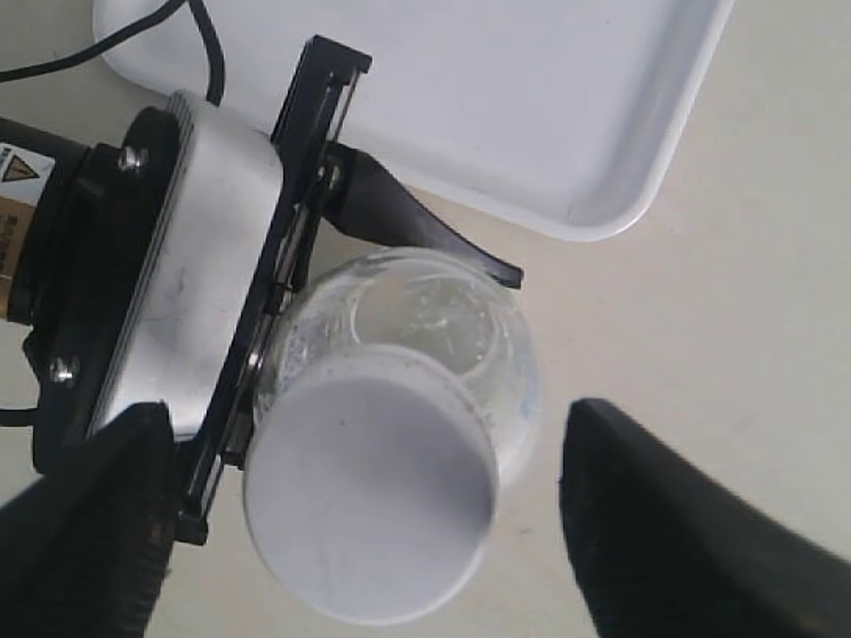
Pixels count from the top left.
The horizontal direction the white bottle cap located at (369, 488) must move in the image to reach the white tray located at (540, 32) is right.
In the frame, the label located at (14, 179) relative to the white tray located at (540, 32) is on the left.
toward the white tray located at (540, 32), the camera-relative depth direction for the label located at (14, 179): farther
